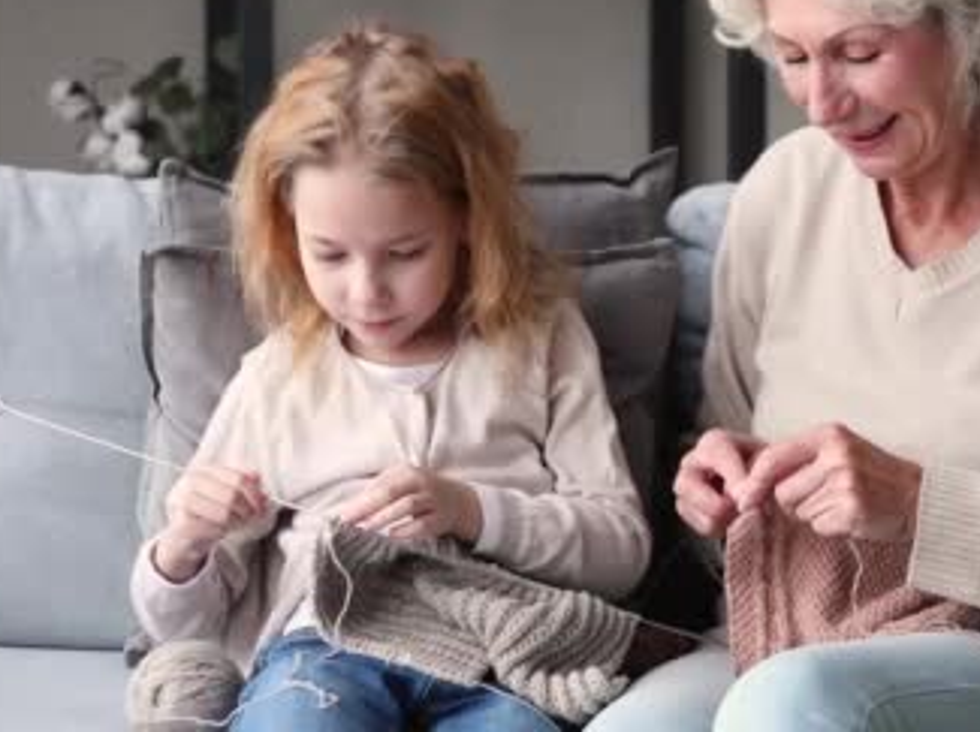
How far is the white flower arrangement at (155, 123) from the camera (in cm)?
335.4
